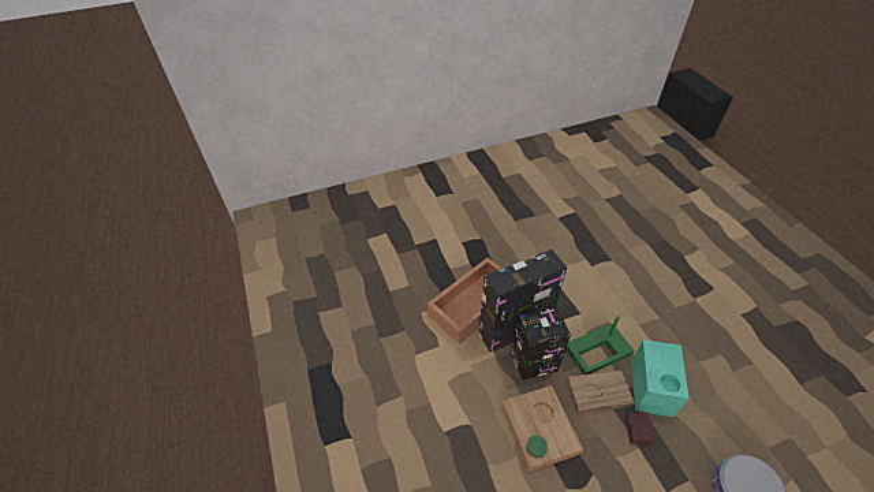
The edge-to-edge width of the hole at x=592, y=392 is 2.8 cm.
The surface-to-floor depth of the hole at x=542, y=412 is 0.8 cm.
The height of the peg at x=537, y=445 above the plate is 0.8 cm.
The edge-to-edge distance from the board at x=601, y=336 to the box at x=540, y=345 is 2.8 cm.
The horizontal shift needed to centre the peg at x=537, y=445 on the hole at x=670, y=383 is 21.7 cm.
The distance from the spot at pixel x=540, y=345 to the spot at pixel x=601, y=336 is 17.1 cm.
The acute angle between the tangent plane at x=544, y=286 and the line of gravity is 0 degrees.
